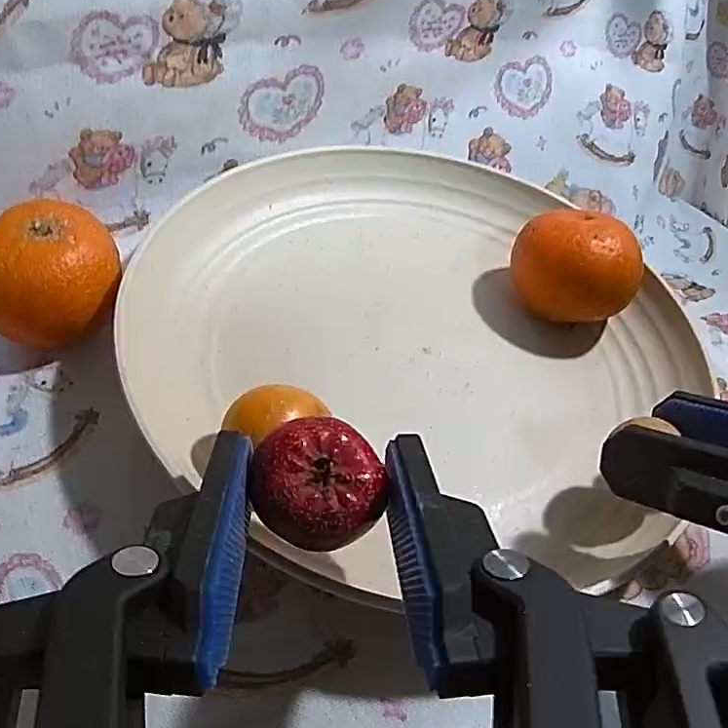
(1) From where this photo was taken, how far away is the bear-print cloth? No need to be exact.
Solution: roughly 17 centimetres
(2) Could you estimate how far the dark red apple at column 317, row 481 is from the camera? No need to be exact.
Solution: roughly 11 centimetres
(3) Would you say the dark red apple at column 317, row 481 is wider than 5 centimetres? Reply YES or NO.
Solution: NO
